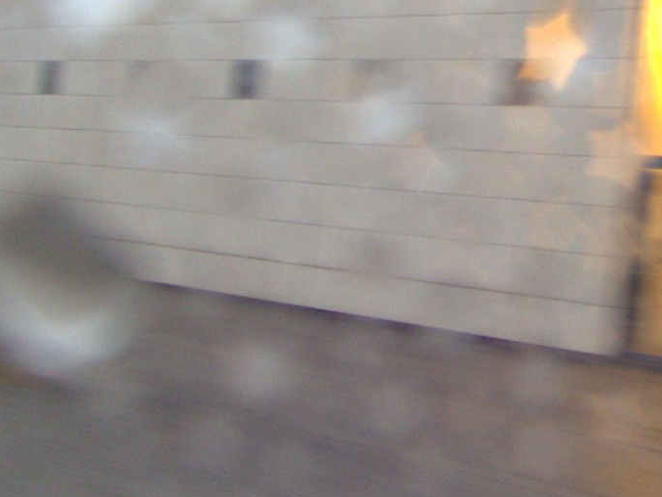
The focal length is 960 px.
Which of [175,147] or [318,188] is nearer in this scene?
[318,188]

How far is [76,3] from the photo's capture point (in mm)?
18013

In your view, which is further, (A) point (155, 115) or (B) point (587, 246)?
(A) point (155, 115)

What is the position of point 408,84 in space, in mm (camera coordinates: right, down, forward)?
(1127, -2238, 13712)

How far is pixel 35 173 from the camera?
60.4 feet

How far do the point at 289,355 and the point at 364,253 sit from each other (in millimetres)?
4114

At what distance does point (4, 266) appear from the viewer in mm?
17928

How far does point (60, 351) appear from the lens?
8166mm

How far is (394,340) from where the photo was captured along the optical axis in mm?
12577

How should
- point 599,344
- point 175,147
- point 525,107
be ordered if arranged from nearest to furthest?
1. point 599,344
2. point 525,107
3. point 175,147

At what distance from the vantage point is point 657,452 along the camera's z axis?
22.9 feet

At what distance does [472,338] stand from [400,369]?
3.35 m

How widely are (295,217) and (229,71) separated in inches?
107

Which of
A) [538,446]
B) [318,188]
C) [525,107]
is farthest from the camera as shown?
[318,188]

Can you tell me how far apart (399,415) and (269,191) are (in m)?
8.02

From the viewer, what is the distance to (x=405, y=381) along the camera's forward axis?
916 centimetres

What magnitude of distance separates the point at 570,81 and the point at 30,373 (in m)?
7.73

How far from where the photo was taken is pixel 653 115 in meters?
12.5

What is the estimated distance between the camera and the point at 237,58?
51.3ft

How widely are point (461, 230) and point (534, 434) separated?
20.1 ft

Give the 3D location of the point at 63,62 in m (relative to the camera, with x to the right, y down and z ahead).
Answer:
(-4.86, -3.29, 18.11)

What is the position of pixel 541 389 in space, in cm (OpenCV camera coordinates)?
(208, 133, 929)

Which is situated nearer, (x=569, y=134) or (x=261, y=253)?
(x=569, y=134)
